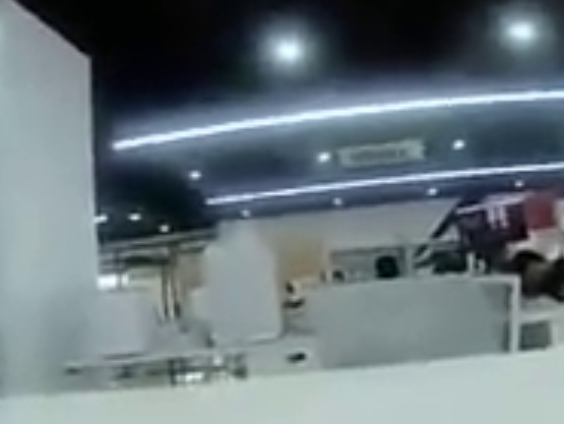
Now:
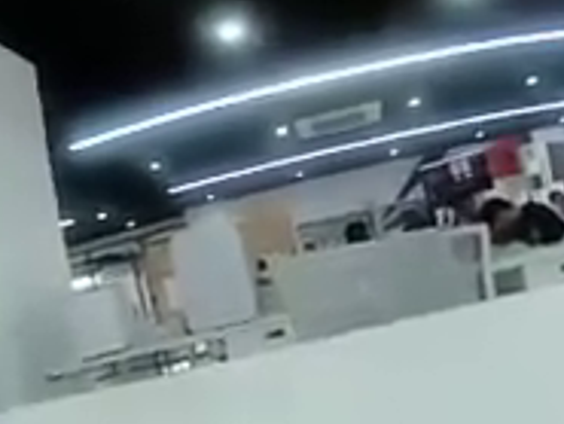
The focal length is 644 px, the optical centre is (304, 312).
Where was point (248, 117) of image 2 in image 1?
[292, 139]
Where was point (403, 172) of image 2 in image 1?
[439, 212]
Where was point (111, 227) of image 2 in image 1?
[144, 229]
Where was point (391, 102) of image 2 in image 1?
[434, 141]
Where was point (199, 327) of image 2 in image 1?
[221, 341]
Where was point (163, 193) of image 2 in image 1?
[200, 203]
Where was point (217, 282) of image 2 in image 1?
[245, 298]
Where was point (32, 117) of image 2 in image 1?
[80, 110]
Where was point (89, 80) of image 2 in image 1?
[140, 82]
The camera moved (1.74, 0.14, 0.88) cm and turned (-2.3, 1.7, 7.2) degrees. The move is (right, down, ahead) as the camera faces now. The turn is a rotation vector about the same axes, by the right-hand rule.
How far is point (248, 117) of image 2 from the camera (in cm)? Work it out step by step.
Same point in image 1: (292, 139)
Lens distortion: too large to triangulate
Depth ~ 507.2 cm
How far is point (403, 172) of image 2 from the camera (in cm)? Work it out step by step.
Same point in image 1: (439, 212)
Lens distortion: small
With the camera's turn undone = (439, 212) rotated by (2.3, -1.7, -7.2) degrees = (405, 171)
Disparity in x = 405 - 403 = 2 px, too small to triangulate
Depth ~ 534.3 cm
